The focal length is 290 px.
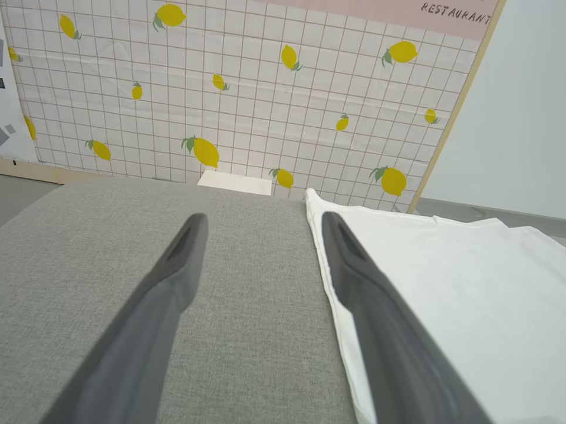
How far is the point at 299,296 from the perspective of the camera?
261 millimetres

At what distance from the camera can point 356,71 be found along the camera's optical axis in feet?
2.533

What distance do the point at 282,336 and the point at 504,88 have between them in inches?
44.78

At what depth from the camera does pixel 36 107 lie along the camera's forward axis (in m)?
0.792

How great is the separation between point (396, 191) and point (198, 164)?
63.6 cm

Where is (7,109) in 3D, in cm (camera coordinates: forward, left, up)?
(78.5, 85.6, 32.0)

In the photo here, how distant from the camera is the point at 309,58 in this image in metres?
0.751

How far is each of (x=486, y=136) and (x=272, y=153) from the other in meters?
0.754

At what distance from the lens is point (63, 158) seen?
889 millimetres

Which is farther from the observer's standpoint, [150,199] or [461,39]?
[461,39]

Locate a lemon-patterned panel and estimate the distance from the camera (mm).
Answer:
[229, 88], 785 mm

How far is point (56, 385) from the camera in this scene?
166 mm

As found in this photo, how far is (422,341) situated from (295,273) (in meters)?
0.213

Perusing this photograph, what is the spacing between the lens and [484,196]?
3.870 feet

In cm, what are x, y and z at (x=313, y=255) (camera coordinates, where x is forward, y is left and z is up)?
(31.6, -3.2, -4.6)

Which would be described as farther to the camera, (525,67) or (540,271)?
(525,67)

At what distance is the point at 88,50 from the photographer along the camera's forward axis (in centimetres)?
71.4
